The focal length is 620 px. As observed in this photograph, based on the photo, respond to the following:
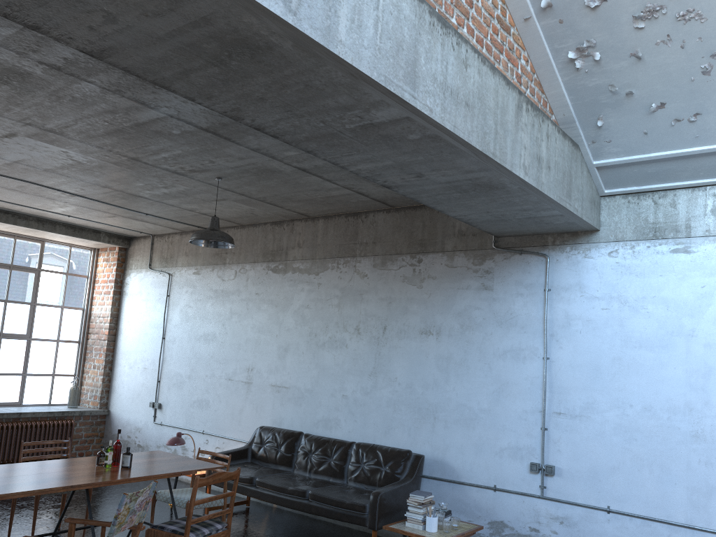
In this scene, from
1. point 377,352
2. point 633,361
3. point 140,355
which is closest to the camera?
point 633,361

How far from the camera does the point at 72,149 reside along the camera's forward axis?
245 inches

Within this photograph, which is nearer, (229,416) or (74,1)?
(74,1)

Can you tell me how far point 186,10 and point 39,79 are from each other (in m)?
2.56

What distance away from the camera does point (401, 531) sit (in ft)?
18.9

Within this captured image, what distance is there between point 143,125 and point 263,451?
4.40m

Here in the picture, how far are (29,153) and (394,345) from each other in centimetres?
450

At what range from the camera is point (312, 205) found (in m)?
7.93

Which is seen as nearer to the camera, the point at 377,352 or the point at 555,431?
the point at 555,431

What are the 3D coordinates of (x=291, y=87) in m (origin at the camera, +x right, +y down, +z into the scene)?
(-0.36, -0.97, 3.31)

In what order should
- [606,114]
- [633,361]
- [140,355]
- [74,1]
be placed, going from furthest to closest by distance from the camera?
[140,355], [633,361], [606,114], [74,1]

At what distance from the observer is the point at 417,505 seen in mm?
5900

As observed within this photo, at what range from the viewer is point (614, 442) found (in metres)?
5.78

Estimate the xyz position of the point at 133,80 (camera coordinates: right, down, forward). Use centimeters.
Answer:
(-162, -136, 448)

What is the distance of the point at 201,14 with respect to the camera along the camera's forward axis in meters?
2.64

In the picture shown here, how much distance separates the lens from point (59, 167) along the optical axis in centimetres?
692

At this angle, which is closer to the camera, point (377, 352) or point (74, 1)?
point (74, 1)

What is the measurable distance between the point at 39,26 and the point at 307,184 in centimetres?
422

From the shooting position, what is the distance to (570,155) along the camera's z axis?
5535 millimetres

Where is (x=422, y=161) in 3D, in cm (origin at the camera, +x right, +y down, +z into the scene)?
(46, -76, 439)

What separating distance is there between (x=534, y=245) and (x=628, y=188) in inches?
42.5

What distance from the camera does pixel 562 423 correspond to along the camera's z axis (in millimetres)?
6097

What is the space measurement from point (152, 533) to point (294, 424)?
3.21m
